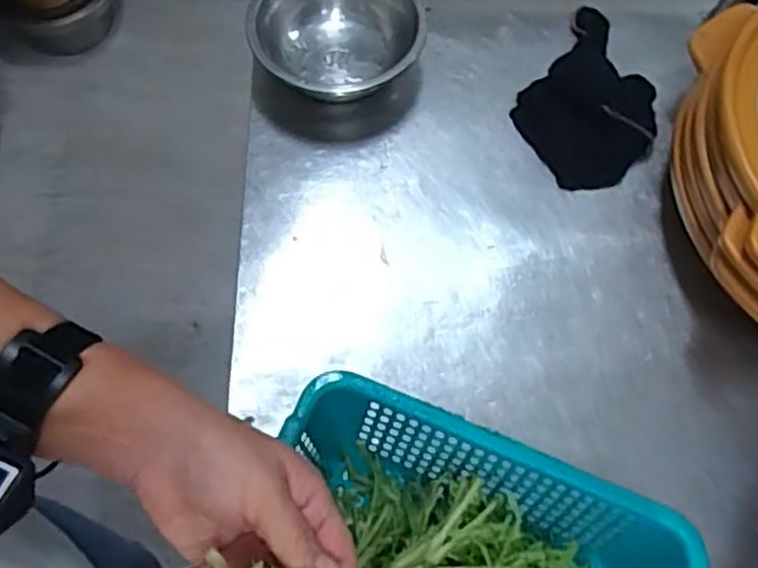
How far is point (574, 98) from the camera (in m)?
0.719
